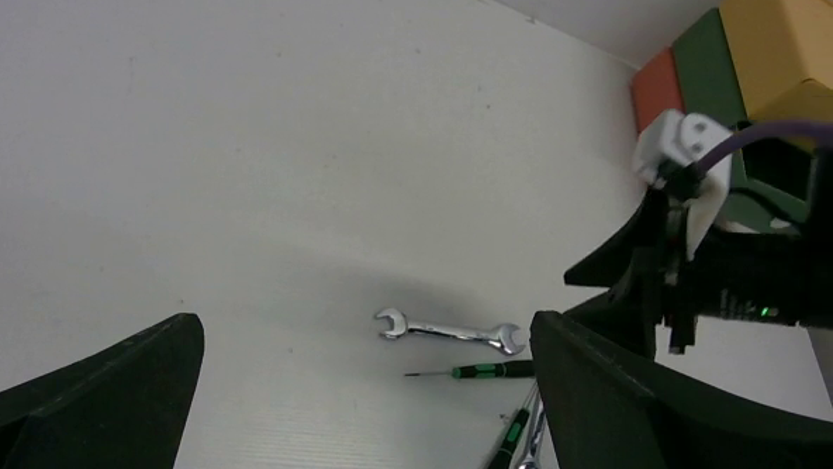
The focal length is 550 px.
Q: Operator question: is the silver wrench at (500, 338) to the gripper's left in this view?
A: No
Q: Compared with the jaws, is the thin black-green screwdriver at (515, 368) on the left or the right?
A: right
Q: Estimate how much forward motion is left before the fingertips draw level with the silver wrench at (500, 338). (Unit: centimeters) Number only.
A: 19.3
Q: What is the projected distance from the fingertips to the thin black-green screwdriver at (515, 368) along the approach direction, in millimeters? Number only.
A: 167
